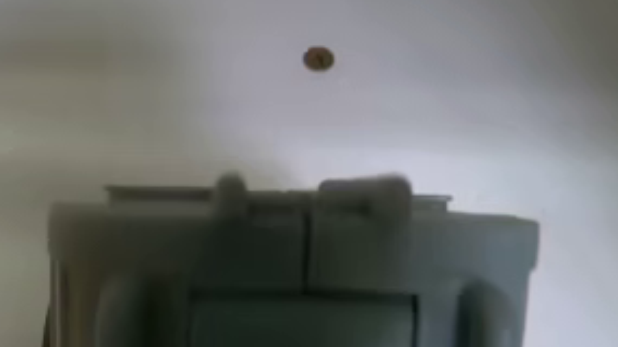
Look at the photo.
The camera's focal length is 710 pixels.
camera to the surface at x=324, y=322 longer than camera to the surface at x=356, y=107?
Answer:
no
Find the depth of the surface at x=549, y=289. [millimeters] A rough figure will do. Say it as you would aloud.
Answer:
one hundred forty-nine millimetres
Tell me the distance between the surface at x=324, y=322 and the surface at x=35, y=207. [millimeters] A rough figure will do. Say it as you would aloud.
Answer:
one hundred three millimetres
Estimate how far the surface at x=356, y=107 lies from the surface at x=549, y=289 in the physical scene. [millimeters] A rough figure will do. Say it as you would aloud.
Answer:
fifty-eight millimetres
Next: depth of the surface at x=443, y=137 minus depth of the surface at x=217, y=300. [millimeters] A rough figure will do. Say it as you would aloud.
Answer:
one hundred three millimetres
From the camera's point of view, is the surface at x=35, y=207 more than 200 millimetres away?
Answer:
no
What's the as-the-crow-flies distance from the surface at x=217, y=300 to the surface at x=432, y=298 (millimeters)? A rough figure will do. Say it as you would aloud.
Answer:
twenty millimetres
